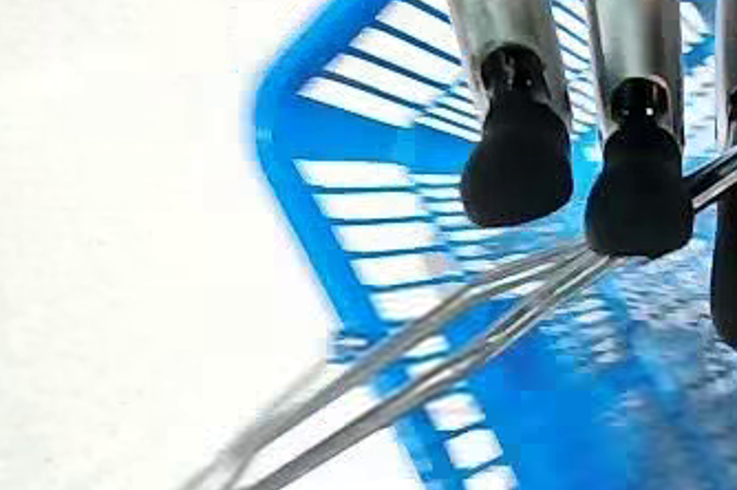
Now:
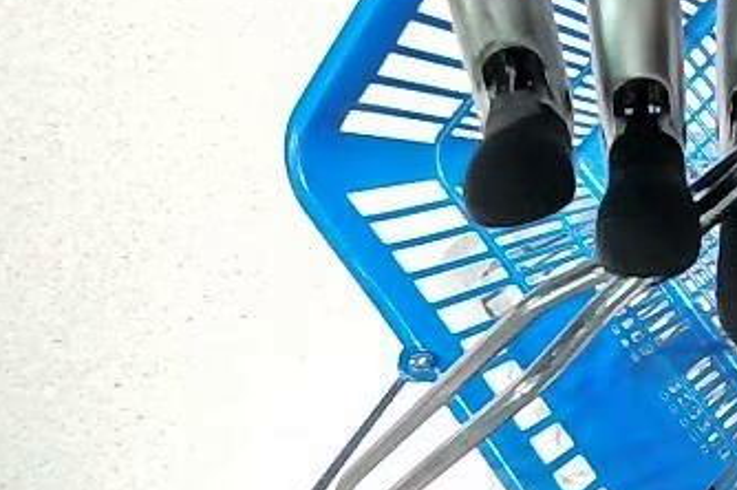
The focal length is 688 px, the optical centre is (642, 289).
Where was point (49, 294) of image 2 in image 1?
out of view
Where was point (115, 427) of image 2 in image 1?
out of view
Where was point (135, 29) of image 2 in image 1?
out of view
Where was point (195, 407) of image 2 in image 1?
out of view
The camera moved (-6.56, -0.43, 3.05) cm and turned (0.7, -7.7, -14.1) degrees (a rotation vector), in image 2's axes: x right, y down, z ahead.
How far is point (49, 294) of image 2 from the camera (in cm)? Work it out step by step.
In image 1: out of view, so can't triangulate
Estimated depth: about 65.1 cm
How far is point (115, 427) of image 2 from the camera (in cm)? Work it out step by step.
In image 1: out of view, so can't triangulate
Estimated depth: about 64.5 cm
